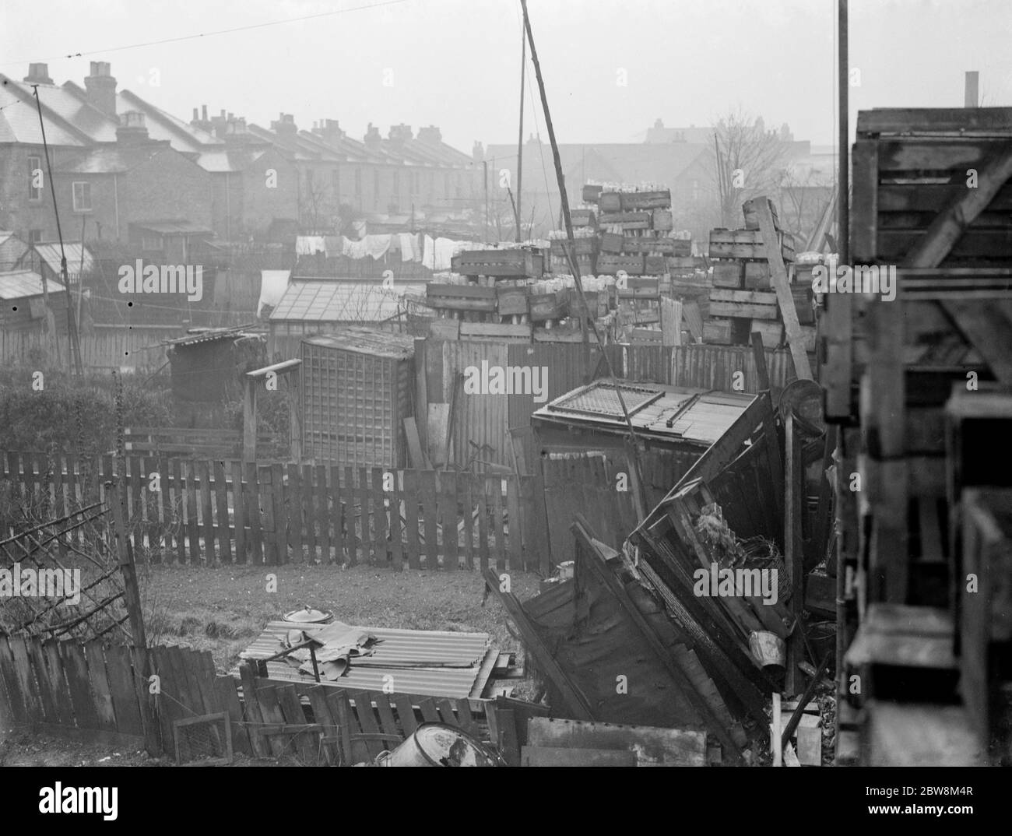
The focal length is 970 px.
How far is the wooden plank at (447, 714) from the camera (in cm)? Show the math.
Edge pixels: (449, 698), (449, 726)
Physical size ≈ 19.0 cm
Size in the image = 726 - 698 = 28 px
Distance from the camera = focal length × physical size / size in the image = 970 × 19.0 / 28 = 658.2 cm
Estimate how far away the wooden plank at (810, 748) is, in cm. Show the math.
Edge pixels: (809, 726), (809, 766)
Physical size ≈ 24.8 cm
Size in the image = 766 - 726 = 40 px
Distance from the camera = focal length × physical size / size in the image = 970 × 24.8 / 40 = 601.4 cm
